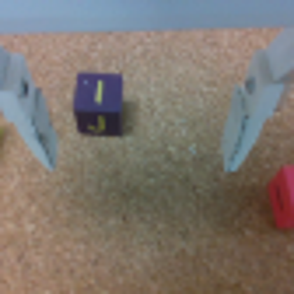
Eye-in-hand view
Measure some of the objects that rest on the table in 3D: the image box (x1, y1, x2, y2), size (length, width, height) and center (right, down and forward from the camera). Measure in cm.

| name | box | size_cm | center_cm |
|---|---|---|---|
| purple cube | [74, 74, 122, 136] | [3.5, 3.5, 3.8] | [-3.6, -3.1, 28.5] |

